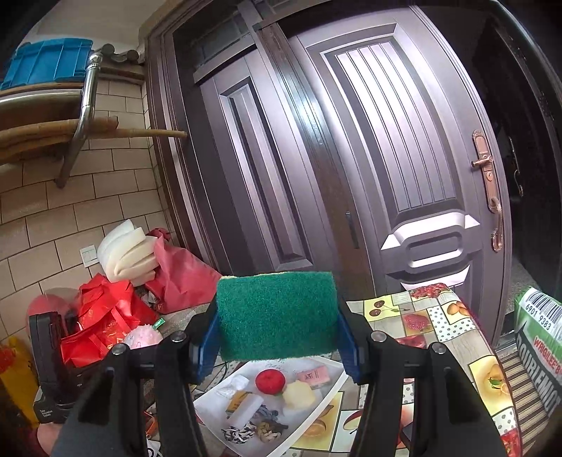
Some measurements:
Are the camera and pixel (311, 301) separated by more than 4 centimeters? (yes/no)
Yes
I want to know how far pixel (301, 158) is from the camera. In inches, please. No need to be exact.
Approximately 36 inches
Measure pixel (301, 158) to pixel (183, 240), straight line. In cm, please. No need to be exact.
Approximately 72 centimeters
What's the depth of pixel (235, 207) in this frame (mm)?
Approximately 1136 millimeters
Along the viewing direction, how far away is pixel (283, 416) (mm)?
Approximately 343 millimeters
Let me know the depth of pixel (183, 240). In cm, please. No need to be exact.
Approximately 106 centimeters
